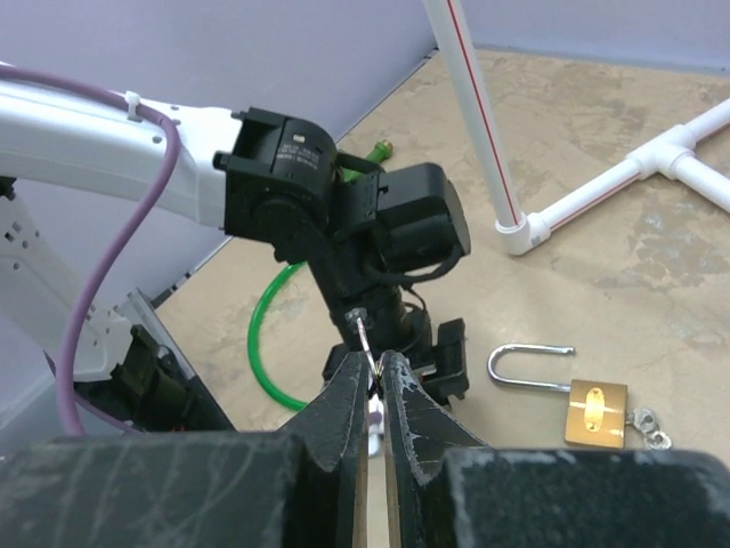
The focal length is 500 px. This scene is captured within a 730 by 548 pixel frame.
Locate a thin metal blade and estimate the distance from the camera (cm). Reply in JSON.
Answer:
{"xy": [362, 337], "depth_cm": 36.1}

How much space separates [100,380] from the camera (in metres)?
0.50

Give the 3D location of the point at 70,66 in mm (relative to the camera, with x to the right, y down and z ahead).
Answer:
(-387, -272, 664)

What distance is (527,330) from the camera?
0.49 metres

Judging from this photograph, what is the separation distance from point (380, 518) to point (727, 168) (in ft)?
1.90

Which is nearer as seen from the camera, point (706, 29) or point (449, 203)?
point (449, 203)

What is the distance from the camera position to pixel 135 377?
1.709 ft

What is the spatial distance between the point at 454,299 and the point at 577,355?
148mm

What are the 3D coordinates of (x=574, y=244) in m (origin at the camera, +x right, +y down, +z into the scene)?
(0.228, -0.032, 0.529)

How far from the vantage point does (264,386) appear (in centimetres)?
58.0

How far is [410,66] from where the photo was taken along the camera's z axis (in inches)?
38.75

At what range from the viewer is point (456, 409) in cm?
47.1

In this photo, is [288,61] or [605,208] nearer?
[605,208]

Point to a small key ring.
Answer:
[647, 428]

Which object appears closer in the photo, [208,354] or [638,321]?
[638,321]

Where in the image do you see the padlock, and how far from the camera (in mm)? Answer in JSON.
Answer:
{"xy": [594, 413], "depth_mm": 398}

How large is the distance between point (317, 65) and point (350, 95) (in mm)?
89

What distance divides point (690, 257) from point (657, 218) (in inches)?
2.36

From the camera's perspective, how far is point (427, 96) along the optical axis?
33.00 inches

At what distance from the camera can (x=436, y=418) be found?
0.09 metres
